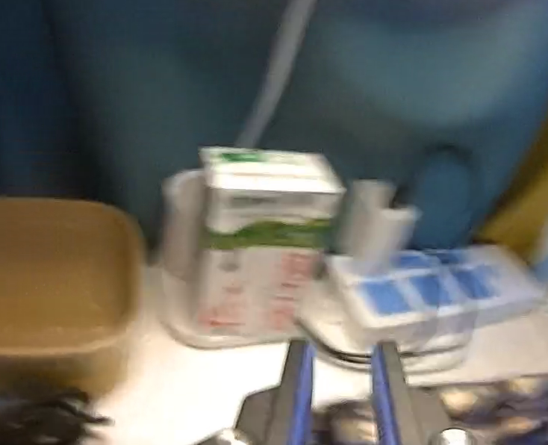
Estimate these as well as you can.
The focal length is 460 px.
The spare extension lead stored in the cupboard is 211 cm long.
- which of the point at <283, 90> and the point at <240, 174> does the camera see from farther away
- The point at <283, 90>
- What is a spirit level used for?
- A spirit level is used to check whether a surface is perfectly horizontal or vertical.
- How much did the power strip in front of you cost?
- I can't tell its price from the photo.
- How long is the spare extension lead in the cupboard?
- The spare extension lead is 211 cm long.
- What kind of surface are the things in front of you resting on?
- They are resting on a white, table-like surface.
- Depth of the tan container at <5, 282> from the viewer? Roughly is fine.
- 0.24 m
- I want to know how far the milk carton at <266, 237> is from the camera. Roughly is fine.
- 0.24 m
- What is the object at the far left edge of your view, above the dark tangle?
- A tan or brown plastic container
